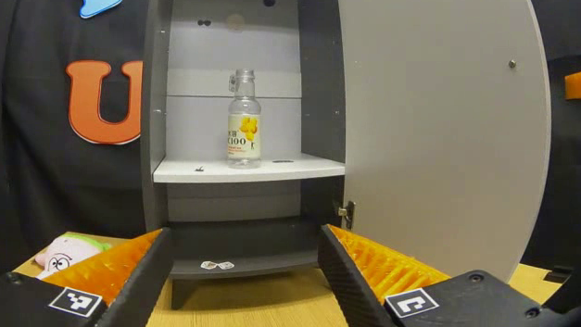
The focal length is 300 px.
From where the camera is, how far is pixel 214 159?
73.9 centimetres

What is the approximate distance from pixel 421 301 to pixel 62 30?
3.695ft

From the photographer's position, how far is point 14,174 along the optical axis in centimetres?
68.9

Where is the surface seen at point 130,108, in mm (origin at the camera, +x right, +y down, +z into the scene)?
(-499, -176, 814)

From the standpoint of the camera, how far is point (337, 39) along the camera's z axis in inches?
21.04

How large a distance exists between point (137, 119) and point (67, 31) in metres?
0.441

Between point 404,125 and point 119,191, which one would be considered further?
point 119,191

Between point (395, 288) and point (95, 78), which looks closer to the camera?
point (395, 288)

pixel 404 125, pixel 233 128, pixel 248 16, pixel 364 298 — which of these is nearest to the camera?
pixel 364 298

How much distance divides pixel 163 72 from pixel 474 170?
1.930 ft

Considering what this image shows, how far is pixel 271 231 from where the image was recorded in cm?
72.4

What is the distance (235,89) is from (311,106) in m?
0.198

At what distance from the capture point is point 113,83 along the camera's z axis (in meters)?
0.782

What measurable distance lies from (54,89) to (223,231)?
2.420 ft

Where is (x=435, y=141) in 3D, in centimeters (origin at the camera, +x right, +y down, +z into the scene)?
(18.4, -2.3, 34.5)

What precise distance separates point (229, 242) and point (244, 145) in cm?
27.6

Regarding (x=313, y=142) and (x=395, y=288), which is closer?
(x=395, y=288)

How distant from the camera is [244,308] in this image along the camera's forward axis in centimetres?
59.0

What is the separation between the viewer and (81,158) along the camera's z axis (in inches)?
31.12

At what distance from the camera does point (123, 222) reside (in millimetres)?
875

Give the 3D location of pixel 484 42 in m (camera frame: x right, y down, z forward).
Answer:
(0.214, -0.129, 0.244)

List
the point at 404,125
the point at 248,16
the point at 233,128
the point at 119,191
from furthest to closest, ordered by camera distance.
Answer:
1. the point at 119,191
2. the point at 248,16
3. the point at 233,128
4. the point at 404,125

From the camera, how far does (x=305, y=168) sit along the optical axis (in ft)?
1.769
